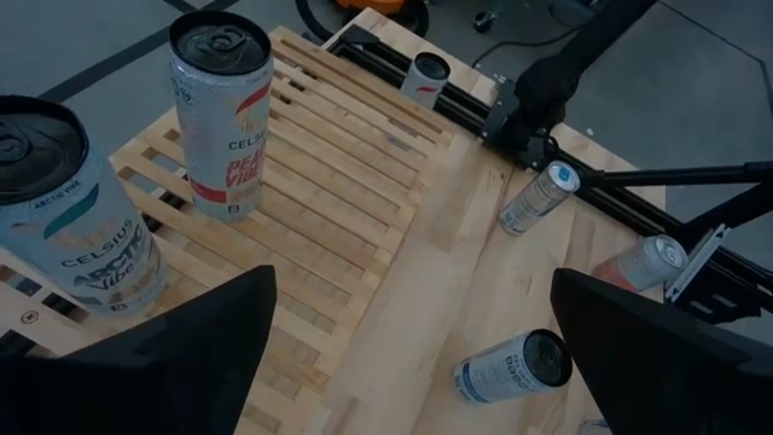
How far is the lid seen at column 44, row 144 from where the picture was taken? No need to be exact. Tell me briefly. Maybe 16 cm.
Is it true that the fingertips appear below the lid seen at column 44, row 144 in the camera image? Yes.
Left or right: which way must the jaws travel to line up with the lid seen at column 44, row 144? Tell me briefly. Pretty sure it's left.
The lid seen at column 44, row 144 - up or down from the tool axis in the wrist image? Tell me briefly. Move up in the image.
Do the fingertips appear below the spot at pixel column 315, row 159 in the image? Yes.
